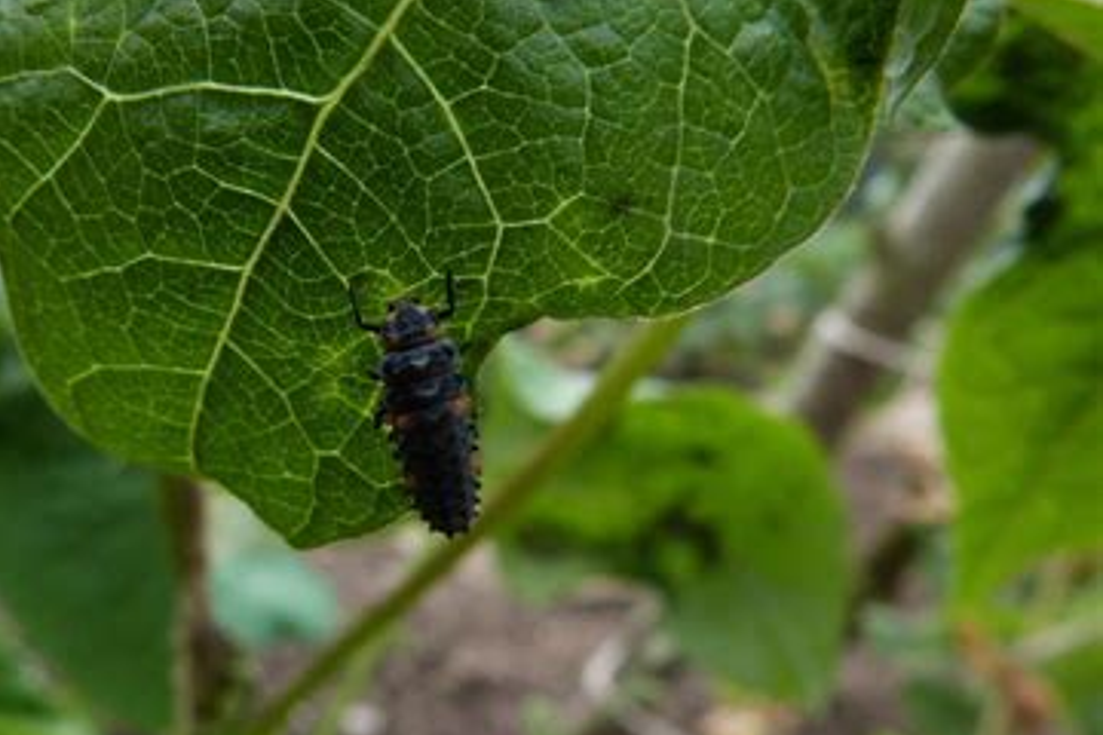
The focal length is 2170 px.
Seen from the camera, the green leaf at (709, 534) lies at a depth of 0.248 metres.
